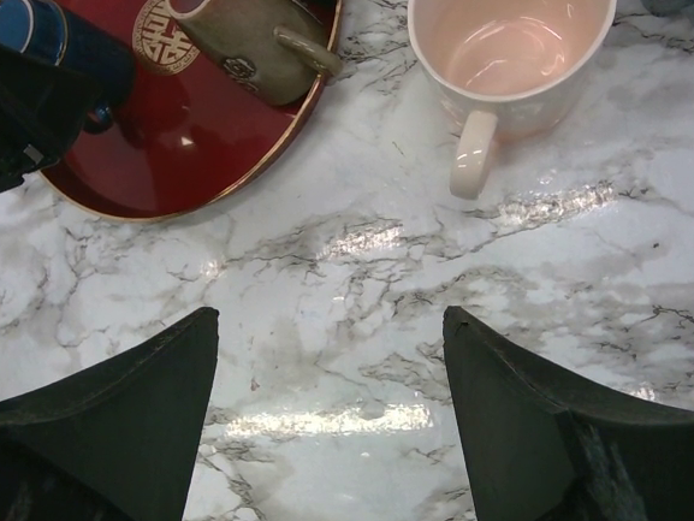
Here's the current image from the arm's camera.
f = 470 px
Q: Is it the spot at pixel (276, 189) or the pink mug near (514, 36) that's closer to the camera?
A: pink mug near (514, 36)
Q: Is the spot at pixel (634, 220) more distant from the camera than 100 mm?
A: Yep.
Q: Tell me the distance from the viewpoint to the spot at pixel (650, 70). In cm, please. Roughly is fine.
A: 26
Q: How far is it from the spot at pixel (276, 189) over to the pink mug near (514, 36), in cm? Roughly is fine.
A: 18
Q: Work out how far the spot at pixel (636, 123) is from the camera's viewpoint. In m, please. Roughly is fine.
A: 0.26
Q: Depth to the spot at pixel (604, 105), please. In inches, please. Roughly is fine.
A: 11
